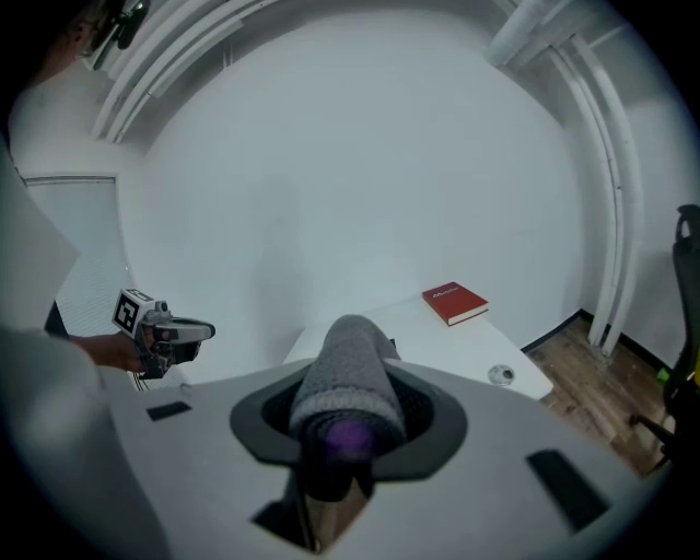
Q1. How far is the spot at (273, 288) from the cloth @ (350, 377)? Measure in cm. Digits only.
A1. 86.8

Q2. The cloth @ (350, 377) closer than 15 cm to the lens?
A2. Yes

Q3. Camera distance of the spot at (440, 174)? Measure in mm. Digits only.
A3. 618

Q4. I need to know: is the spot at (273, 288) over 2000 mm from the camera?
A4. No

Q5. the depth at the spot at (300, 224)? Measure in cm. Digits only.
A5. 73.3

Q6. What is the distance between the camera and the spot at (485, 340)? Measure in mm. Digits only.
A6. 386

